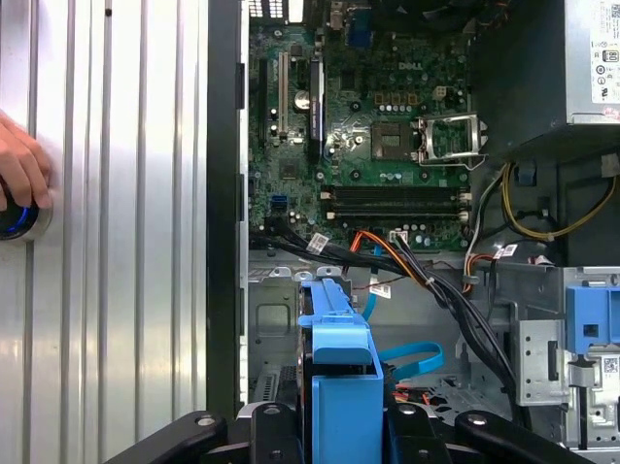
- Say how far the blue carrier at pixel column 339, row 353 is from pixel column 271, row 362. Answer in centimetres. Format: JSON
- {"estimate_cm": 32.6}
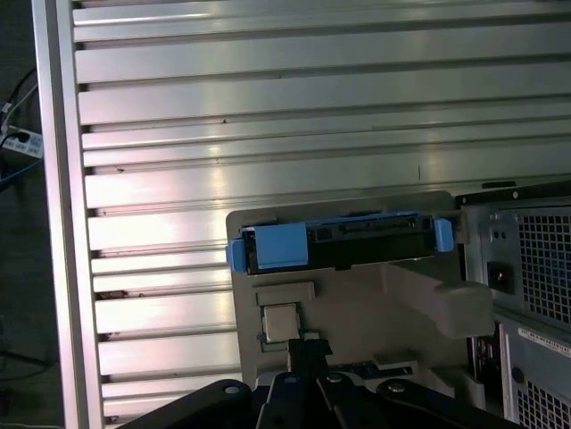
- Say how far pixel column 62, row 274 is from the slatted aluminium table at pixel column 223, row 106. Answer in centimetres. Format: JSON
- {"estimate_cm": 22.2}
